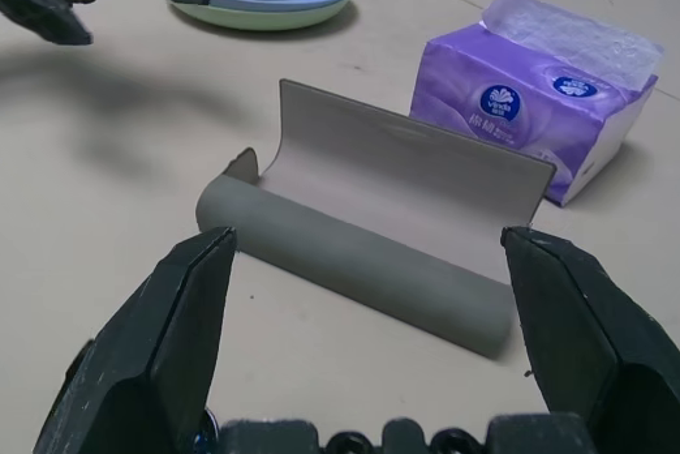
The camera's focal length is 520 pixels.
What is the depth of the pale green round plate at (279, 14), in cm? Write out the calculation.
Physical size ~ 13.1 cm
Edge pixels: (193, 17), (337, 13)
Size in the image = sqrt((337 - 193)**2 + (17 - 13)**2) = 144 px
Depth = focal length * physical size / size in the image = 520 * 13.1 / 144 = 47.3 cm
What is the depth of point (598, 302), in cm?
9.0
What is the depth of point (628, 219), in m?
0.30
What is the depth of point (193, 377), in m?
0.10
